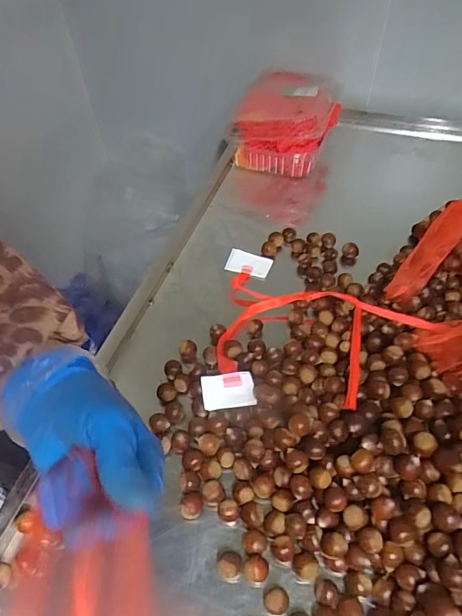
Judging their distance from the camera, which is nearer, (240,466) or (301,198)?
(240,466)

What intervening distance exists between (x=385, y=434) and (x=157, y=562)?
250 mm

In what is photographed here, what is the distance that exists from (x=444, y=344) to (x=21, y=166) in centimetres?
112.6

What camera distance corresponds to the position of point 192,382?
0.509m

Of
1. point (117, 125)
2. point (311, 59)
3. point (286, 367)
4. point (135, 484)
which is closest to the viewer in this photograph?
point (135, 484)

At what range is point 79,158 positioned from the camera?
1.115m

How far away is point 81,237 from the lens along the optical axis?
3.782 ft

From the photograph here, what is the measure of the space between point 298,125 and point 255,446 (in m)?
0.499

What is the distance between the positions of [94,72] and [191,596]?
3.102 feet

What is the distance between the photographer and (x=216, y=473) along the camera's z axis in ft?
1.450

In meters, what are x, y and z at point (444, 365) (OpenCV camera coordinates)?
(0.238, 0.064, 0.477)

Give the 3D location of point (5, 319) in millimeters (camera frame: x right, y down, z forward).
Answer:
(-146, 7, 276)

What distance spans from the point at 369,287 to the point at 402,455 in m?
0.252

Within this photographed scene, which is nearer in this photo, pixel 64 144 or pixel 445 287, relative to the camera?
pixel 445 287

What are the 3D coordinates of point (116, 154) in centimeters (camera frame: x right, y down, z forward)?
(-29.5, -39.4, 109.9)

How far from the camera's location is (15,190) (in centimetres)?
115.4

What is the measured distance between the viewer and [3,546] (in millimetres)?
420

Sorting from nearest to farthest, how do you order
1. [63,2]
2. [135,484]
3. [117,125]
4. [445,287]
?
[135,484], [445,287], [63,2], [117,125]

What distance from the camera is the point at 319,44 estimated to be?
0.689 m

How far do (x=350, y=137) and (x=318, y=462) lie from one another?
0.671 metres

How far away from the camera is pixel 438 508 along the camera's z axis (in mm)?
371

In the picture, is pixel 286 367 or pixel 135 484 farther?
pixel 286 367

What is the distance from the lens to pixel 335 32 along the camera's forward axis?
660mm
